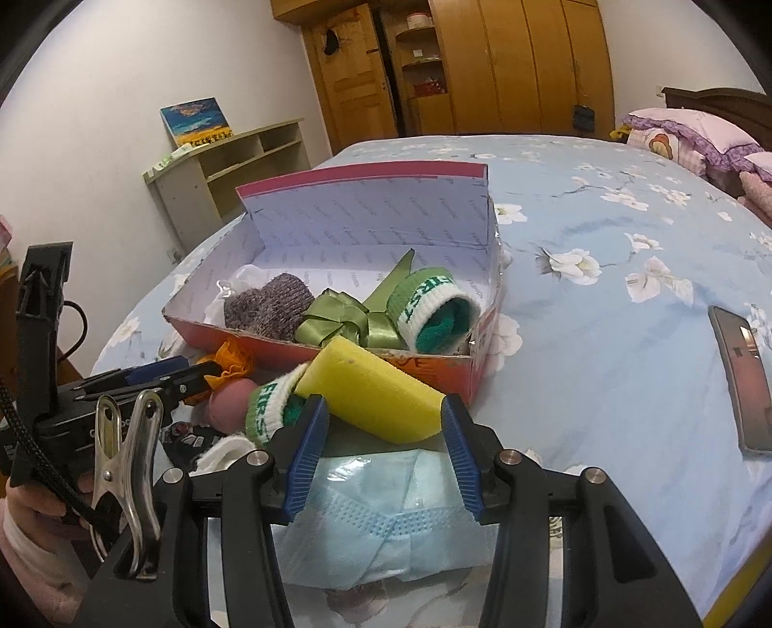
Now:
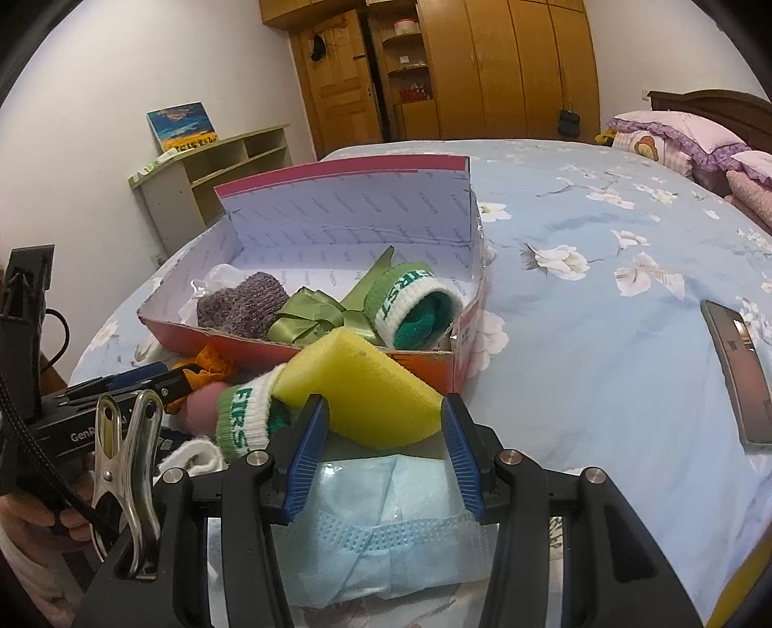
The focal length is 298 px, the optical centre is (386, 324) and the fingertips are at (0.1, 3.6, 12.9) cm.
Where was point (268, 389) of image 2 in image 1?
[285, 390]
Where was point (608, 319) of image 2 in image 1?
[617, 324]
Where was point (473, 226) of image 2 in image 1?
[491, 232]
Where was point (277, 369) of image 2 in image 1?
[297, 370]
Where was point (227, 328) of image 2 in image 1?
[256, 328]
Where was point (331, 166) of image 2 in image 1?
[353, 170]
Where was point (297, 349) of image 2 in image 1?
[318, 351]
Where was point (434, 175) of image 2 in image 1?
[454, 181]
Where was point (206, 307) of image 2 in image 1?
[233, 308]
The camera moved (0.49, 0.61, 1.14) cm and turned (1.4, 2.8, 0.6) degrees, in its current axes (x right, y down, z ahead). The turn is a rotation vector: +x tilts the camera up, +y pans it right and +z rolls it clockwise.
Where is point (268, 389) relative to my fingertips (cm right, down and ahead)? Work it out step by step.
Match in image 1: (285, 390)
Lens distortion: too large to triangulate
Depth ≈ 13.2 cm
Right of the camera ≈ -5.7 cm
Down from the camera ≈ 3.1 cm
From the fingertips = (right, down, depth) − fingertips = (-5.7, 3.1, 13.2) − (0.1, 3.6, 12.9) = (-5.8, -0.5, 0.3) cm
Would closing now pinch that exact spot? no
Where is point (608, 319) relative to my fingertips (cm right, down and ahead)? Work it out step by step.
Match in image 1: (617, 324)
Lens distortion: too large to triangulate
Depth ≈ 17.0 cm
Right of the camera ≈ 16.0 cm
Down from the camera ≈ -0.4 cm
From the fingertips = (right, down, depth) − fingertips = (16.0, -0.4, 17.0) − (0.1, 3.6, 12.9) = (15.9, -4.0, 4.1) cm
Would closing now pinch that exact spot? no
